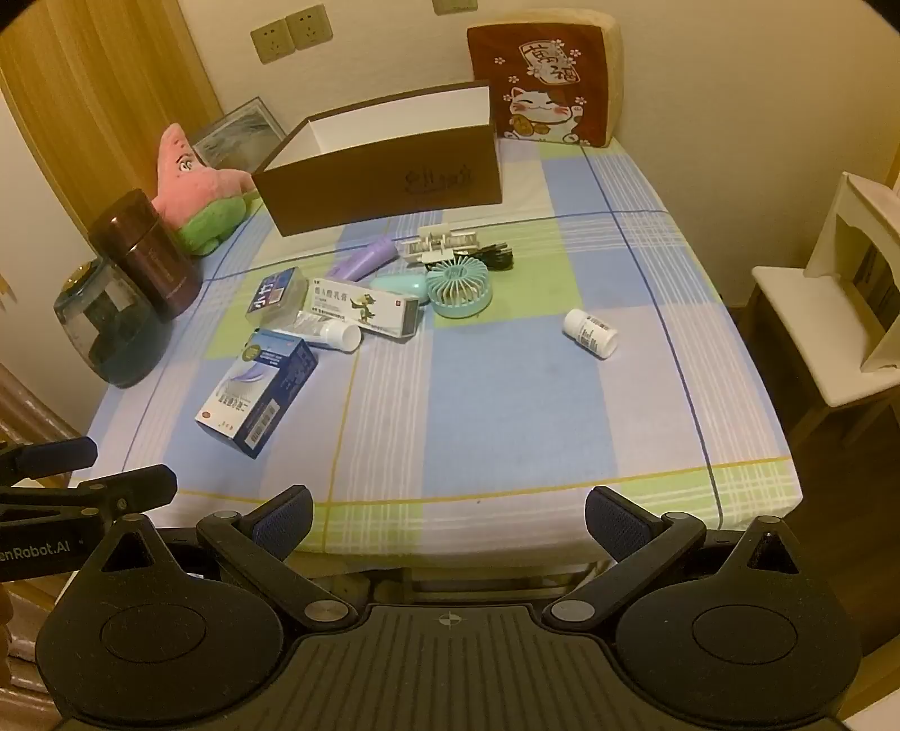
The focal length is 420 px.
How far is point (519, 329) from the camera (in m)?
0.39
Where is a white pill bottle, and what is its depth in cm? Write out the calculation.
Position in the image: (590, 333)
Edges: (563, 317), (615, 348)
Apparent size = √((615 − 563)² + (348 − 317)²) = 61 px
True size ≈ 5.3 cm
Distance = focal length × true size ÷ apparent size = 420 × 5.3 ÷ 61 = 36.5 cm
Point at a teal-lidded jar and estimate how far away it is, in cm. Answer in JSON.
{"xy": [106, 327], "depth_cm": 39.4}
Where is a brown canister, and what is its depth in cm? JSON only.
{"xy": [147, 253], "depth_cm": 45.4}
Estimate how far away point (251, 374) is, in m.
0.37
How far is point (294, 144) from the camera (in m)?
0.60
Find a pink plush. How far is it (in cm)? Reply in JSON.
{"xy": [196, 186], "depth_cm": 53.8}
